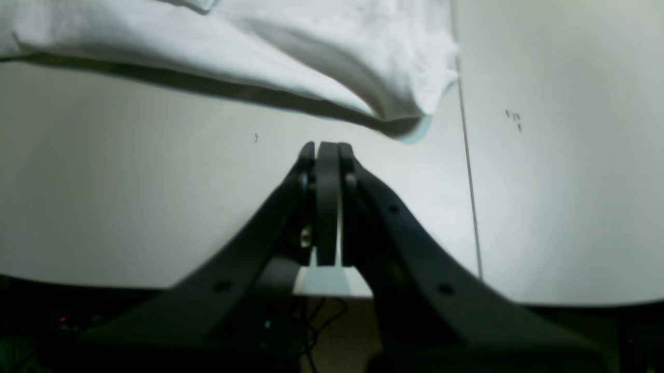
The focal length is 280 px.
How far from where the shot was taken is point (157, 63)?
0.215 meters

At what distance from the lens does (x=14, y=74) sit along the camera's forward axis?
22.7 cm

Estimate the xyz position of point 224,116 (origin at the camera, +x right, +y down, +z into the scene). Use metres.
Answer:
(-0.079, -0.051, 0.207)

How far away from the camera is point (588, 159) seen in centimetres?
19.0

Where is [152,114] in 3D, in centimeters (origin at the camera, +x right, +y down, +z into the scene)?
(-13.4, -5.4, 21.1)

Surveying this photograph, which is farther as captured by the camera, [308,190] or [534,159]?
[534,159]

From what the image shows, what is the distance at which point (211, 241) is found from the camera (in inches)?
7.12

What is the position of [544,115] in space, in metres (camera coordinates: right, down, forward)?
(0.149, -0.051, 0.199)

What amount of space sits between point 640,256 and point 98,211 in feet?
1.139

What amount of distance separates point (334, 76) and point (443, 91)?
8.0 centimetres

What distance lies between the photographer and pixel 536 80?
0.682 feet

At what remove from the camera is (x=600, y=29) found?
8.68 inches

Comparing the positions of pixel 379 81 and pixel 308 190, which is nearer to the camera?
pixel 308 190

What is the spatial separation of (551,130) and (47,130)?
1.197 ft

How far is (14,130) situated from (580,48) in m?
0.435

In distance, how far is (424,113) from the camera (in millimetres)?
189

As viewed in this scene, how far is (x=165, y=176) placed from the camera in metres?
0.195

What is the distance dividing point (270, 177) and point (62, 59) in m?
0.208

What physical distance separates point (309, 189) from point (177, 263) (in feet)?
0.427

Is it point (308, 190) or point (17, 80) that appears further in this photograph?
point (17, 80)

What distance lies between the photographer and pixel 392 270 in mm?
69
